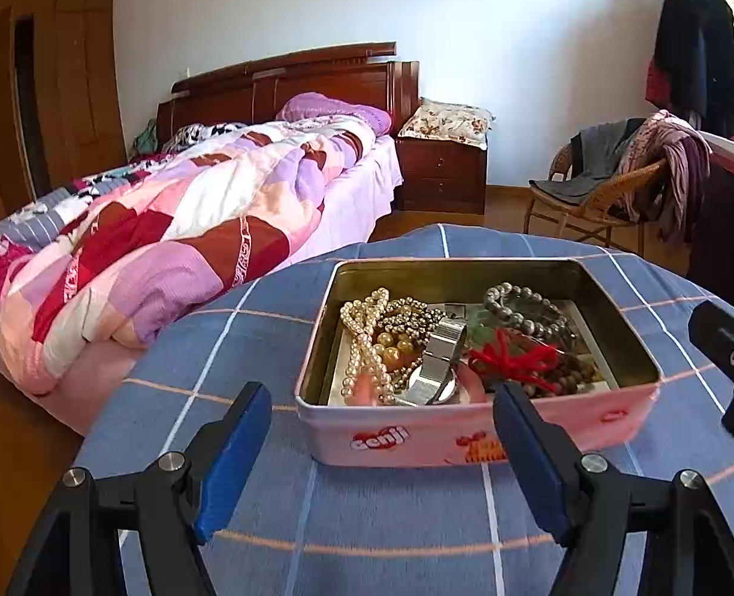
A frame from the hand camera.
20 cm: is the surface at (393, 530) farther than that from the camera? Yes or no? no
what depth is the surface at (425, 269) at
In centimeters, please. Approximately 29.0 cm.
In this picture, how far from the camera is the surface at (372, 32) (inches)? It's about 77.5 in away.
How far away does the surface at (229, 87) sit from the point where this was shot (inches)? Close to 87.0 in.
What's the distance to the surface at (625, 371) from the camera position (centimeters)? Approximately 19.1 cm.
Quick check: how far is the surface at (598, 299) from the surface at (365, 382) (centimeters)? I'd say 17.9 cm.
